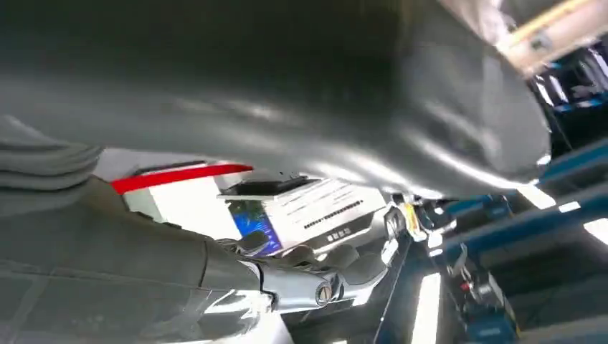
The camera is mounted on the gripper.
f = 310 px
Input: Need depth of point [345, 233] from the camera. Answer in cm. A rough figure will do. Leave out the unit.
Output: 673
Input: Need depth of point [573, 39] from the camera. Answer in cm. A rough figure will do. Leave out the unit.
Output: 213
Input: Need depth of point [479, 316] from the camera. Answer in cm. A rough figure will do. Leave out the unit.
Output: 191
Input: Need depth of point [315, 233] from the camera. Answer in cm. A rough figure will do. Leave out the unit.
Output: 687
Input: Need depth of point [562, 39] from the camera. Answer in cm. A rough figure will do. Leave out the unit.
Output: 216
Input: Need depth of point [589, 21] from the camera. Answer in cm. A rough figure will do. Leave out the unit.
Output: 206
